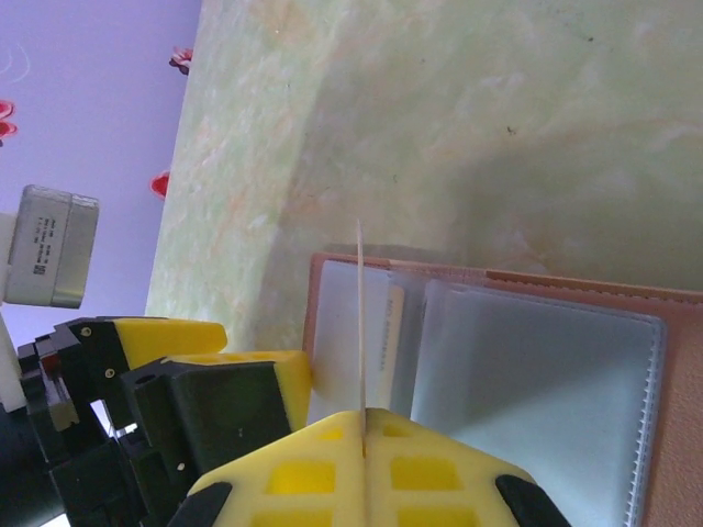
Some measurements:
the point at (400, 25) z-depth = 7.3 in
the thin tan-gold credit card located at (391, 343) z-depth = 6.0 in
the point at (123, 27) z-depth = 21.5 in
